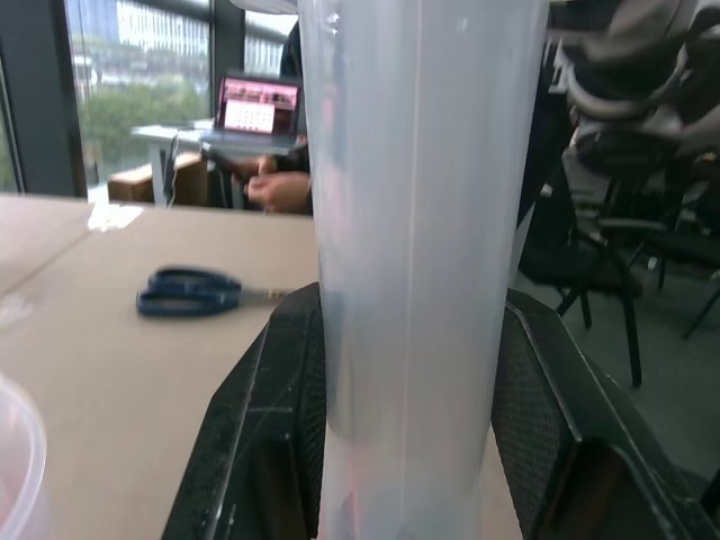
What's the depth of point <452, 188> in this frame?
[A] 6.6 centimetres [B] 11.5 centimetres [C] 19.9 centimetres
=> [A] 6.6 centimetres
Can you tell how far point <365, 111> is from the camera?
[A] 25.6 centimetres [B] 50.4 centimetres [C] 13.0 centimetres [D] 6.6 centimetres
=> [D] 6.6 centimetres
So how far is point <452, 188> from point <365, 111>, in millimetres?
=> 17 millimetres
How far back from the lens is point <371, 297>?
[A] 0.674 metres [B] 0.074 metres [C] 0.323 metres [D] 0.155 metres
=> [B] 0.074 metres
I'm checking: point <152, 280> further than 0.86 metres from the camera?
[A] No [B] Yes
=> [A] No
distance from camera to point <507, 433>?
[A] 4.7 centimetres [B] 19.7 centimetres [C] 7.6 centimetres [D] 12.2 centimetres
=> [C] 7.6 centimetres
